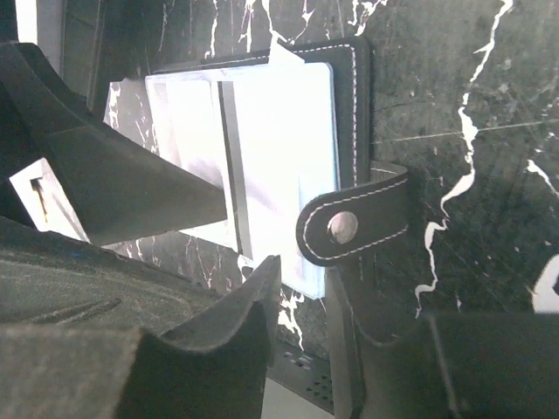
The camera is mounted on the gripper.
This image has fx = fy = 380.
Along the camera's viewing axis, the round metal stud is 11cm out.
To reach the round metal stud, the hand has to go right.
